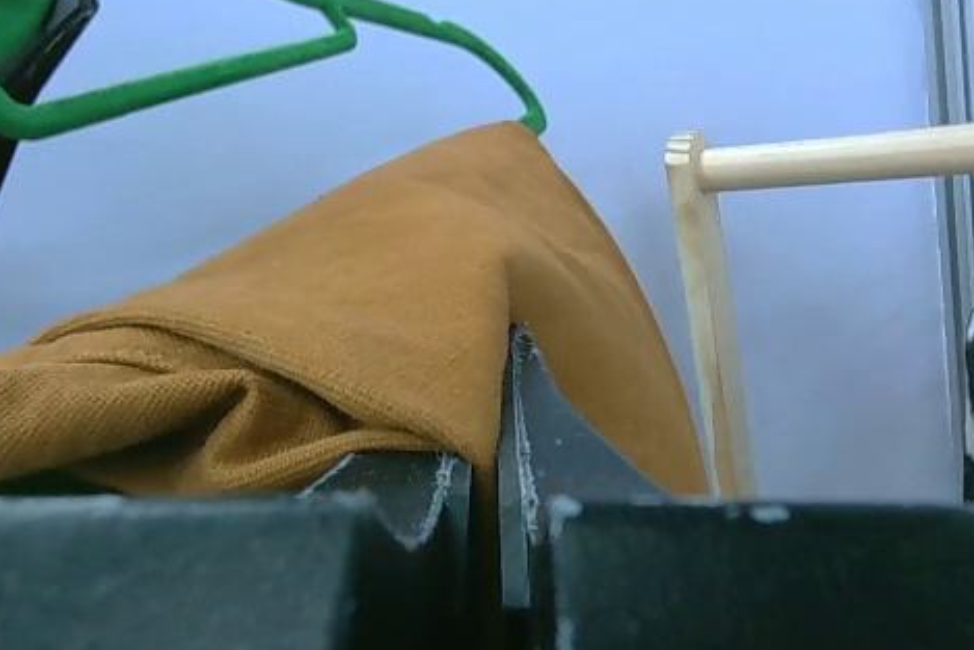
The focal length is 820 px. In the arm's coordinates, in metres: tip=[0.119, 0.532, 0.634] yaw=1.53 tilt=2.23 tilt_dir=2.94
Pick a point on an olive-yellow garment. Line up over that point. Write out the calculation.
Olive-yellow garment: at (345, 331)
Where the gripper would land: (490, 352)
Error right in the picture ≈ -0.016 m
Error up in the picture ≈ -0.035 m (measured in the arm's xy plane; from this camera angle, the point appears above the landing spot)
Picture right, in the arm's axes = (cos(yaw), sin(yaw)) = (cos(1.53), sin(1.53)) = (0.041, 0.999)
Picture up, in the arm's axes = (-sin(yaw), cos(yaw)) = (-0.999, 0.041)
Move = error right · picture right + error up · picture up = -0.016 · (0.041, 0.999) + (-0.035) · (-0.999, 0.041) = (0.034, -0.017) m
Goal = tip + move = (0.119, 0.532) + (0.034, -0.017) = (0.153, 0.515) m
Length of the move = √(0.034² + (-0.017)²) = 0.038 m
Lined up already (within 0.02 m)? 0.038 ≥ 0.02, so no
